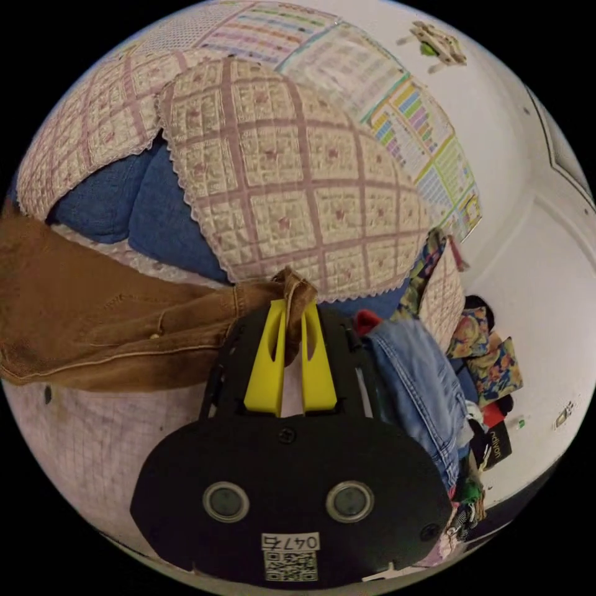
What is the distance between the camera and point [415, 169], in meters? Point [415, 169] sits about 0.741 meters away.
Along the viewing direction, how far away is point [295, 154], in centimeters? Roughly 34.2 centimeters from the viewpoint.
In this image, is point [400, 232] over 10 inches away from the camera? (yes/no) Yes
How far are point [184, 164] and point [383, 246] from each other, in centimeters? It's about 64.3 centimeters.
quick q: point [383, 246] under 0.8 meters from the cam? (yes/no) Yes
